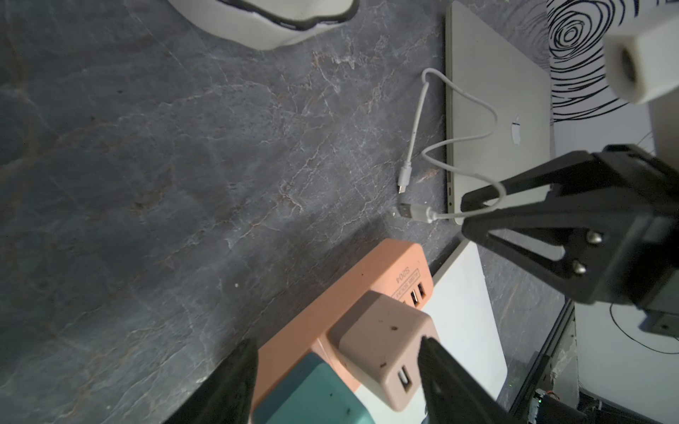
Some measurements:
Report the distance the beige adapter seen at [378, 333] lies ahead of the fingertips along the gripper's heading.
0.8 in.
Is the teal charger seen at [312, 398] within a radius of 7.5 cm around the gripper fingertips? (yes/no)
Yes.
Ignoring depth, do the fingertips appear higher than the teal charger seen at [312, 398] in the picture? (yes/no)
Yes.
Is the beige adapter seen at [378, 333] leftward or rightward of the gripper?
Right.
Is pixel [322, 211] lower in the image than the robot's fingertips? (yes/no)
No.
